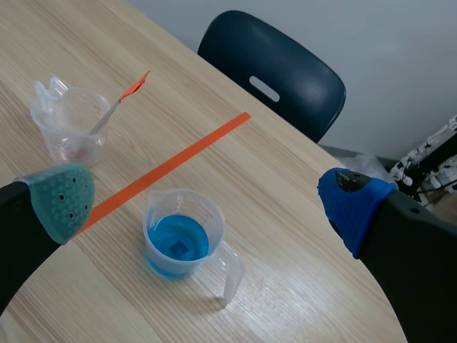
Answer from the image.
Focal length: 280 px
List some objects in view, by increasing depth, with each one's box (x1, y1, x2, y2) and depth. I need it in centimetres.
clear plastic measuring cup: [144, 189, 245, 304]; 35.3 cm
clear plastic measuring cup: [30, 77, 110, 166]; 40.5 cm
orange tape strip: [76, 112, 251, 235]; 40.8 cm
dark blue chair: [198, 11, 346, 142]; 75.6 cm

